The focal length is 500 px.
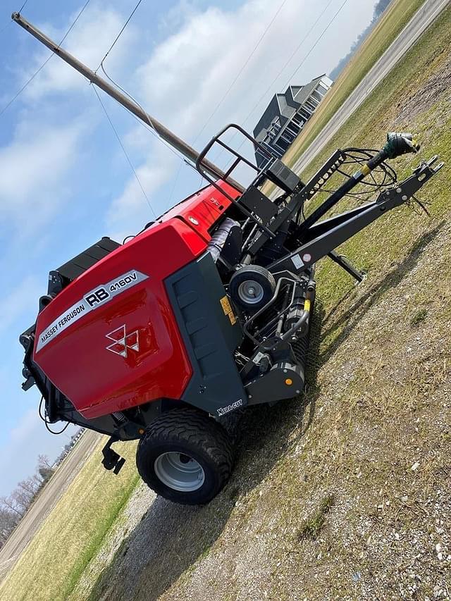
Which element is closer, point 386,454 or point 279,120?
point 386,454

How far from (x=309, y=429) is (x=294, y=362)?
660mm

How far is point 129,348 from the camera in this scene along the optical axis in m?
5.27

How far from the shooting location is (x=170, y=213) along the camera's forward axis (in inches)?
259

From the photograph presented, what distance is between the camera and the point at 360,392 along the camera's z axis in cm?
429

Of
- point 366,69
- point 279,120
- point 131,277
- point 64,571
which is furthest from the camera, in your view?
point 279,120

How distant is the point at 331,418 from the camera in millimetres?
4398

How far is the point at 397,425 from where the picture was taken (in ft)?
11.8

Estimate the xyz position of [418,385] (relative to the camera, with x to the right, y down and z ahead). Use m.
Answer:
(1.43, 0.63, 3.73)

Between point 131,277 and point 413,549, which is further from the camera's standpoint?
point 131,277

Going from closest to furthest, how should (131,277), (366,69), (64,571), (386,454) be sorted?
1. (386,454)
2. (131,277)
3. (64,571)
4. (366,69)

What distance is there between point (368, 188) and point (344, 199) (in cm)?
79

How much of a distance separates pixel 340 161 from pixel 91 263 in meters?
3.29

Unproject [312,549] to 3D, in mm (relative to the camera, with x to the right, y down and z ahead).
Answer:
(611, 1752, 3545)

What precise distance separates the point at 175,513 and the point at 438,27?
44.6 feet

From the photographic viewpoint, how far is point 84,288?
5285 millimetres

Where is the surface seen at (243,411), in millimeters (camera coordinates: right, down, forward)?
(220, 1355, 6180)

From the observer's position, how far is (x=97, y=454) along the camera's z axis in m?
22.5

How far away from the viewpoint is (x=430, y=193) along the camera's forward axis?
20.0 feet

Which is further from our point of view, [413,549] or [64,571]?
[64,571]

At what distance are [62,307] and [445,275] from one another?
3.87 metres

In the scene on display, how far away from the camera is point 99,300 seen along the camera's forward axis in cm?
523

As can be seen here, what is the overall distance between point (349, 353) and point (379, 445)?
1.47 metres
